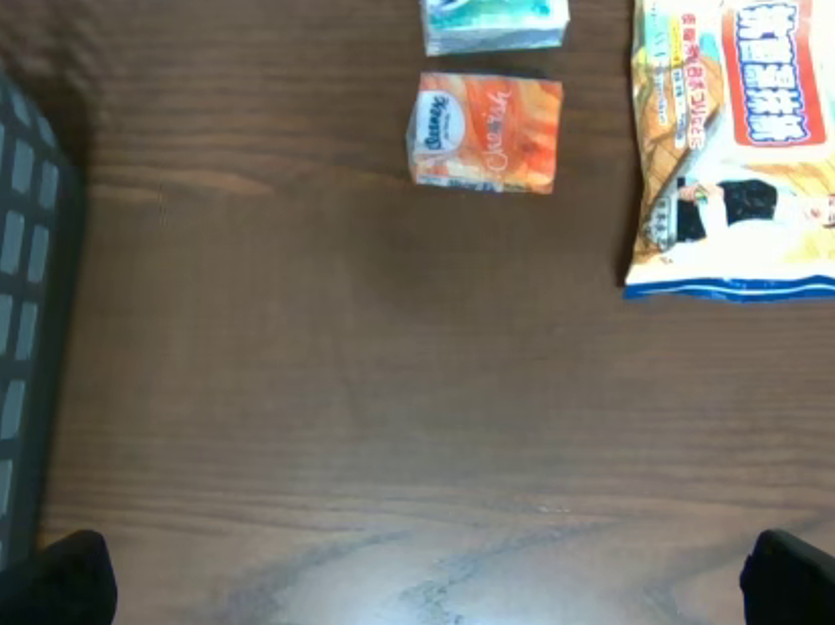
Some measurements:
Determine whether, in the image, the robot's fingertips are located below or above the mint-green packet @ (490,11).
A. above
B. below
B. below
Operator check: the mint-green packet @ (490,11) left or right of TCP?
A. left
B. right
B. right
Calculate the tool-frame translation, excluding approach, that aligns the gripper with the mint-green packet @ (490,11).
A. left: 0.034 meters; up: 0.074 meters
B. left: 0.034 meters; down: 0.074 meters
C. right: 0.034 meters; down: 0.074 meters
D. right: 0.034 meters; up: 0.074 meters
D. right: 0.034 meters; up: 0.074 meters
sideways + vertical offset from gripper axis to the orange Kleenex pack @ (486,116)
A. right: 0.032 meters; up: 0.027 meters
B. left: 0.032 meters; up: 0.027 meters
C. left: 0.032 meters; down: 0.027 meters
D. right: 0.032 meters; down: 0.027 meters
A. right: 0.032 meters; up: 0.027 meters
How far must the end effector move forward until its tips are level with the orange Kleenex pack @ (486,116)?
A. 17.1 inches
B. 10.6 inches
B. 10.6 inches
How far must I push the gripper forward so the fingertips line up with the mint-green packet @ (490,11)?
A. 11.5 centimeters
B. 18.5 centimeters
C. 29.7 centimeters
C. 29.7 centimeters
